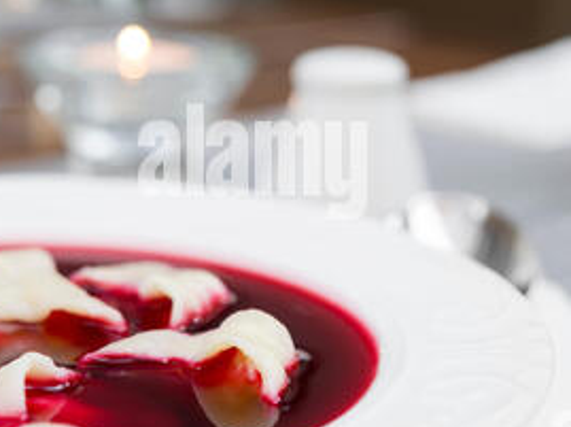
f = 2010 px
Give me the depth of the white salt shaker at (x=370, y=107).
Answer:
67.8 cm
Along its longest axis, how long is the white dumpling at (x=213, y=343)?
Answer:
5.3 cm
Estimate the actual length of the glass candle holder.
Answer:
7.8 cm
Give me the range from the camera to the white dumpling at (x=213, y=343).
Answer:
50.6 cm
